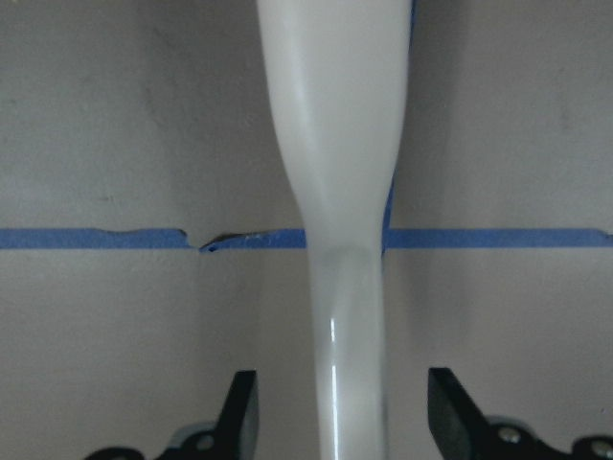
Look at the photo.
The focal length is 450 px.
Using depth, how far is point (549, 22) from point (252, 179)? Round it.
Looks like 13 centimeters.
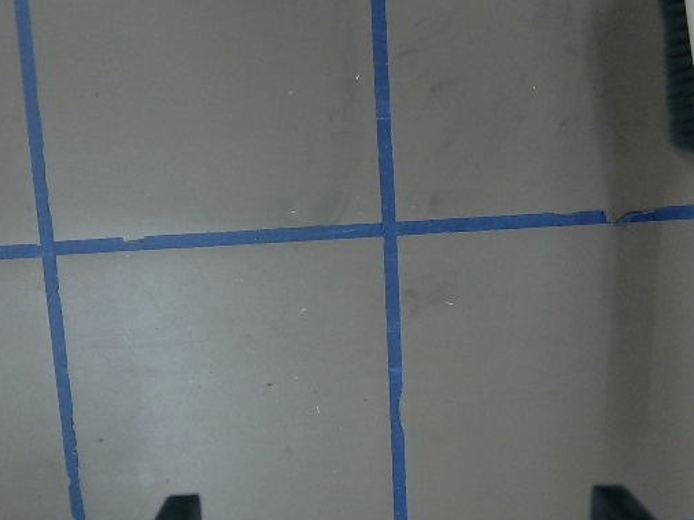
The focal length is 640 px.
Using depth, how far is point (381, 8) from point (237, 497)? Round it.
Looks like 37 centimeters.
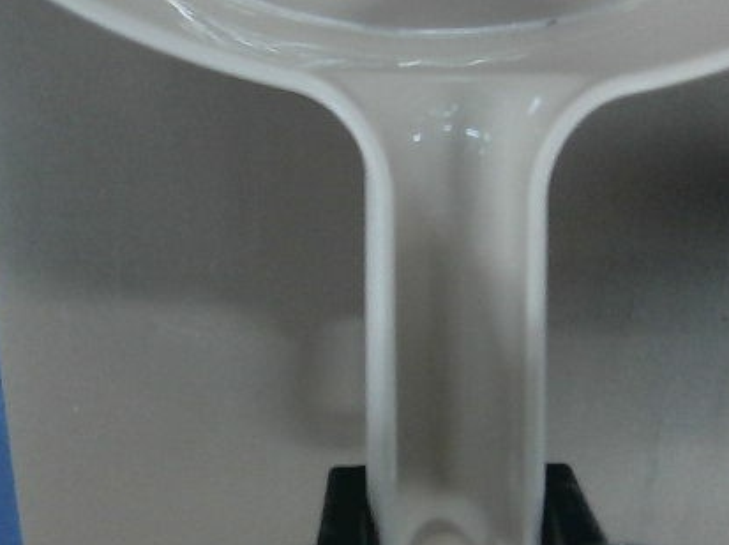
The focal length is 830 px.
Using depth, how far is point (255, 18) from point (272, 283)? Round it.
Looks like 7 centimeters.
